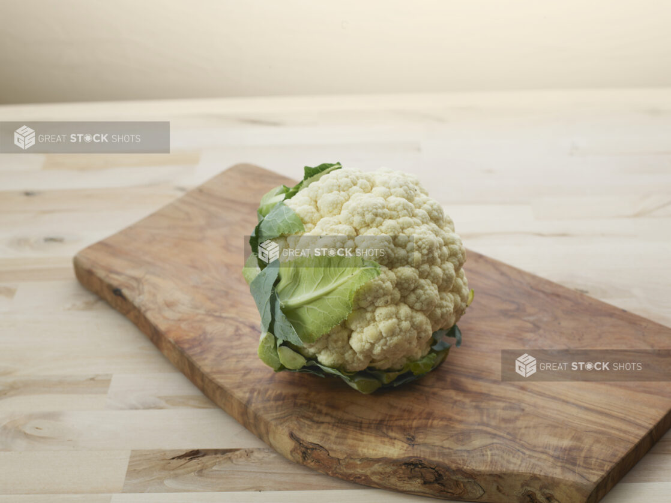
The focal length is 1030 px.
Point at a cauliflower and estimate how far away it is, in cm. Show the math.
Position in the image: (358, 288)
Edge pixels: (287, 187), (426, 372)
Span in pixels = sqrt((426 - 287)^2 + (372 - 187)^2) = 231 px
Real span: about 17.0 cm
Distance = focal length * real span / span in pixels = 1030 * 17.0 / 231 = 75.8 cm
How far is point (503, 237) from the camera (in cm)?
95.4
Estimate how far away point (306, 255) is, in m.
0.741
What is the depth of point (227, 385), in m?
0.769
